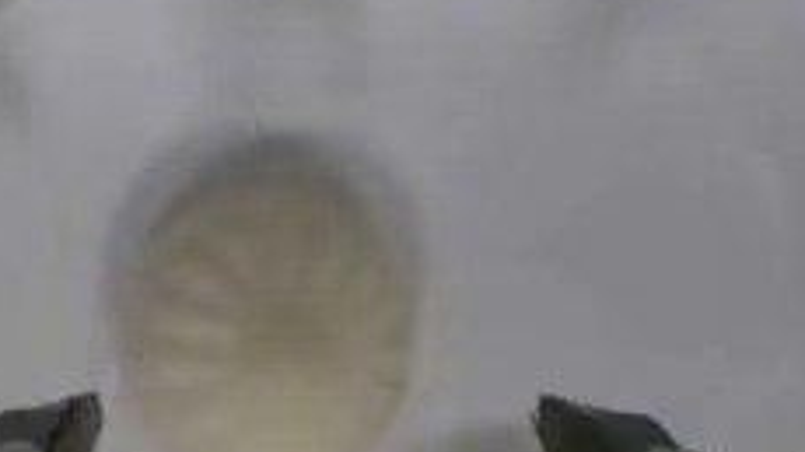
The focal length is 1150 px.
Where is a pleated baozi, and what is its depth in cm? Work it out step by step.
Position in the image: (264, 317)
Opposite edges: (120, 322), (411, 322)
Span in the image = 411 - 120 = 291 px
Physical span ≈ 8.1 cm
Depth = focal length · physical span / span in the image = 1150 · 8.1 / 291 = 32.0 cm
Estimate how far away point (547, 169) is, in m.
0.33
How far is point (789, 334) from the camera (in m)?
0.34
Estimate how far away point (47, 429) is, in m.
0.20
